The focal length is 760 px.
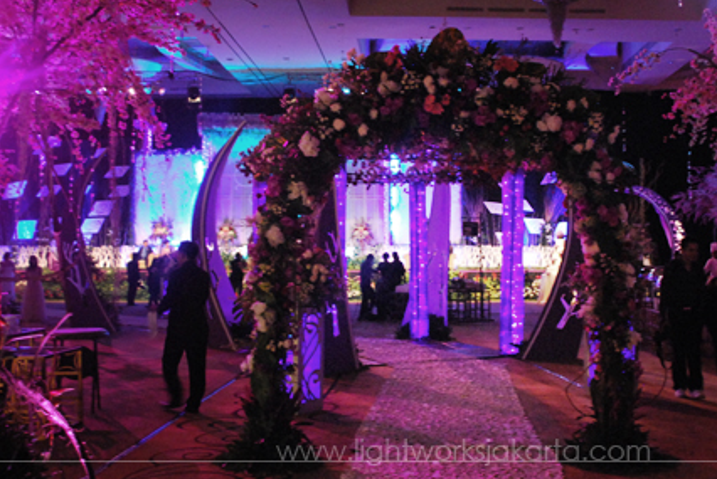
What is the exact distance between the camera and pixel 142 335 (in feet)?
43.3

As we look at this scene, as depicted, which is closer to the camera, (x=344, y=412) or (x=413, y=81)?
(x=413, y=81)

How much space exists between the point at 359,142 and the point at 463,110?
84 cm

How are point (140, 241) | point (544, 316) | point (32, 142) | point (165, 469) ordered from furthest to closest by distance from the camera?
1. point (140, 241)
2. point (544, 316)
3. point (165, 469)
4. point (32, 142)

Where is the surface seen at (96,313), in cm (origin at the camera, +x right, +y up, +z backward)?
(-392, -111, -1210)

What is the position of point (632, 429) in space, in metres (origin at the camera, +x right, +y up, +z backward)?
(1.98, -1.38, -5.38)

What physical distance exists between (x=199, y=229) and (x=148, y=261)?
344 inches

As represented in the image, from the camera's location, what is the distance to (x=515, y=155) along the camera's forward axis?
5517mm

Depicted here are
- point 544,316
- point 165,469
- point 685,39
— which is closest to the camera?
point 165,469

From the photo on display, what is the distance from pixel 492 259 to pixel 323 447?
13.4 meters

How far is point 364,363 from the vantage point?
9.71 m

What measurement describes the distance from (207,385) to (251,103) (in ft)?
45.1

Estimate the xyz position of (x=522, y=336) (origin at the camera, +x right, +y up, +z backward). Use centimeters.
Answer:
(226, -134, -1035)

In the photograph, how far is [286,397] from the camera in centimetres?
570

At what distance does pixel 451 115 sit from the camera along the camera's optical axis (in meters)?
5.66

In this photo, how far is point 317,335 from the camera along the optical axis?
283 inches

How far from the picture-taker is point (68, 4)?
3.43m

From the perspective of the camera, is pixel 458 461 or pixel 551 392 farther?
pixel 551 392

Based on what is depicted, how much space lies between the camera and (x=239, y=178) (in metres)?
20.3

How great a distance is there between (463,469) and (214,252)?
6.50m

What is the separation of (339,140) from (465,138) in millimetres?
961

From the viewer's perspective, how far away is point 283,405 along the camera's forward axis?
5631 mm

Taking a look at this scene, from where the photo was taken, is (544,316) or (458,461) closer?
(458,461)
